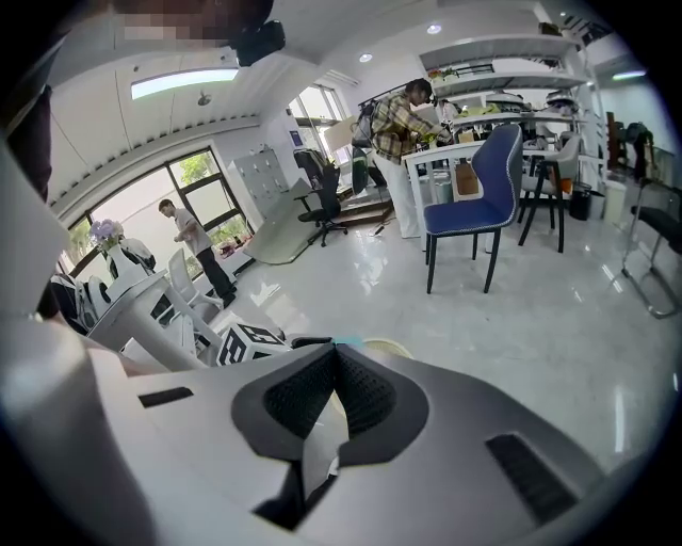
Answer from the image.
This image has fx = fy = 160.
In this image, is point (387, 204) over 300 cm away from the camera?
No.
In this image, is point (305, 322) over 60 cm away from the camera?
Yes.
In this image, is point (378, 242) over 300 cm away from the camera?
No.
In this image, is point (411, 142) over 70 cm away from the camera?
Yes.
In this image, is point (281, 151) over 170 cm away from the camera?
Yes.
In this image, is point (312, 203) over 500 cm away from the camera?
No.
